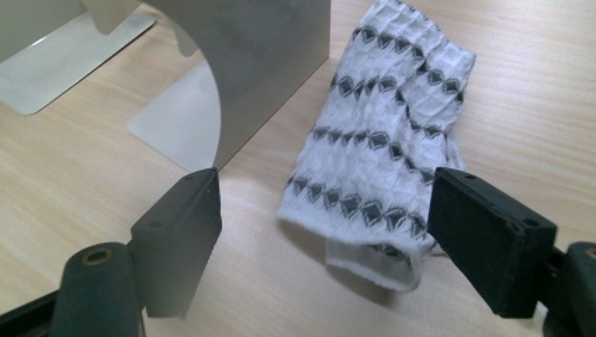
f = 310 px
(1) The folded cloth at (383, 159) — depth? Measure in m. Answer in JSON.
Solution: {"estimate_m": 0.145}
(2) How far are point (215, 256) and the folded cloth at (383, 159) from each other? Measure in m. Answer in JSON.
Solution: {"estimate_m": 0.098}
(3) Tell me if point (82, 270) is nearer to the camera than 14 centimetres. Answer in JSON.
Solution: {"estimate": true}
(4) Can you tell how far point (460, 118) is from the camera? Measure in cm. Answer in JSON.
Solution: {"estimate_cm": 19.7}
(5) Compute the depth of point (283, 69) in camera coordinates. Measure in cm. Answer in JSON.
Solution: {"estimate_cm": 19.2}
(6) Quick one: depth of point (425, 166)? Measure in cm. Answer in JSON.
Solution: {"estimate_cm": 15.6}
